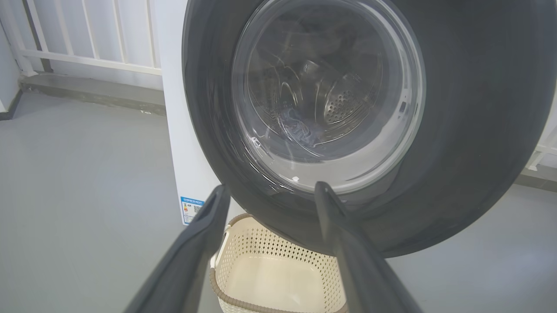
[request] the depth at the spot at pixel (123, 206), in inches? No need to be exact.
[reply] around 23 inches
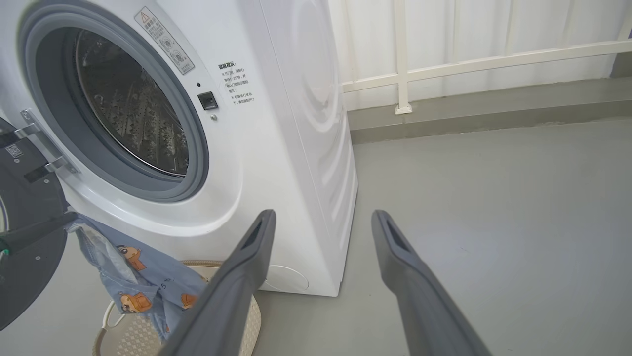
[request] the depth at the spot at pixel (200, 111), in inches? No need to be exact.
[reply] around 12 inches
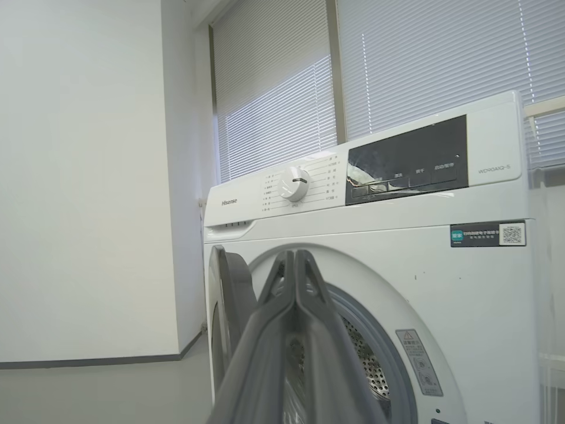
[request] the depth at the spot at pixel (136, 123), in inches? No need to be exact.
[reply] around 63 inches
